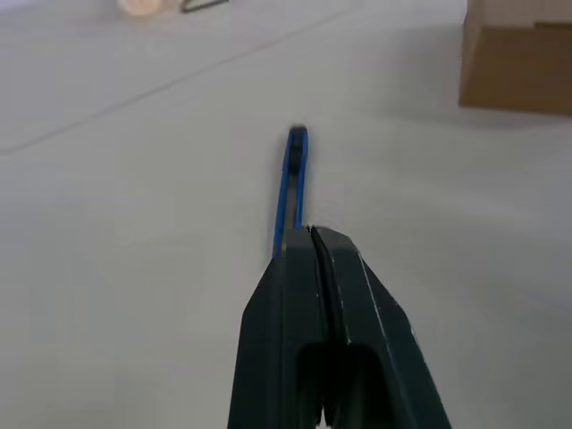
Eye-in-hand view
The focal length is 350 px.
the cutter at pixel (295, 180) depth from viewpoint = 22.4 cm
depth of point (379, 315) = 6.2 cm
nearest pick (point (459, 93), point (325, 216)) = Point (325, 216)
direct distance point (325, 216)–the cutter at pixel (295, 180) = 3.2 cm
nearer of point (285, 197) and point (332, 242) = Point (332, 242)
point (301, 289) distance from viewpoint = 6.5 cm
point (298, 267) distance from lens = 7.0 cm
